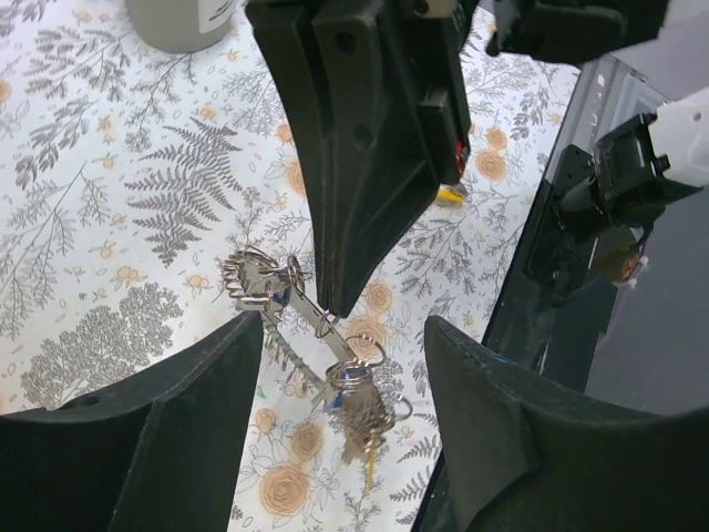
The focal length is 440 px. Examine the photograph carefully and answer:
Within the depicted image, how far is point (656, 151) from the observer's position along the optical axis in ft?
1.223

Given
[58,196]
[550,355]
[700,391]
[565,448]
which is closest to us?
[565,448]

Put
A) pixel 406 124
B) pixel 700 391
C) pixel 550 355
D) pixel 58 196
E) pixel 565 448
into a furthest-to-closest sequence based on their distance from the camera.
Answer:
pixel 700 391 → pixel 550 355 → pixel 58 196 → pixel 406 124 → pixel 565 448

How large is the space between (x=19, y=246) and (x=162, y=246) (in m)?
0.113

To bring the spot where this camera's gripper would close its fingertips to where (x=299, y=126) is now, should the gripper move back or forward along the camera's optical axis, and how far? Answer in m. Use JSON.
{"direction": "forward", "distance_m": 0.027}

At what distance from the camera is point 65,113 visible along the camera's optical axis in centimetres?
40.6

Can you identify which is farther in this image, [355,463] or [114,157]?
[114,157]

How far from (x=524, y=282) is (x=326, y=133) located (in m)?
0.371

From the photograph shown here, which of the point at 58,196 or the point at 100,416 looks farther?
the point at 58,196

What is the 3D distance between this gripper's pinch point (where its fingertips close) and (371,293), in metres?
0.278

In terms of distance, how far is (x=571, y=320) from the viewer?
47.3cm

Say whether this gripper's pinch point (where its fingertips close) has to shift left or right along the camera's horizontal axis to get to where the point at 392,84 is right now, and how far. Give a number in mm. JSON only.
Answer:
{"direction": "right", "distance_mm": 18}

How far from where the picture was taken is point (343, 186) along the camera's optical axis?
175 mm

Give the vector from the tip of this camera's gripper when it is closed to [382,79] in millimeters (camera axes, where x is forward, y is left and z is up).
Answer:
(2, -14, 85)

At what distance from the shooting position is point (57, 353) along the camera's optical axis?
34.5 cm

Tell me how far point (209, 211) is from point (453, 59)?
0.300 meters

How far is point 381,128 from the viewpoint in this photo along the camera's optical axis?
0.162 m

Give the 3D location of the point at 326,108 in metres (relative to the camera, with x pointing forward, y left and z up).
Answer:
(0.168, 0.008, 0.063)

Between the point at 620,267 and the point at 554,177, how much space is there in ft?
0.433

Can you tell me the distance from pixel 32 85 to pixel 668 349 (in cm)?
72.5

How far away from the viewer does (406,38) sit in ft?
0.505

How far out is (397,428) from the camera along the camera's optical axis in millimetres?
393

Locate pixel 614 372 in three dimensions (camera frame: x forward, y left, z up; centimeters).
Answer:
(46.7, -29.2, -11.2)

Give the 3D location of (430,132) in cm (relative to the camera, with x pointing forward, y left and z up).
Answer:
(18.3, -3.6, 5.8)

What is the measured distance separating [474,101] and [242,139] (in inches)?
11.50

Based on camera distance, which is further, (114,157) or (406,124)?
(114,157)

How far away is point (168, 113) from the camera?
432 millimetres
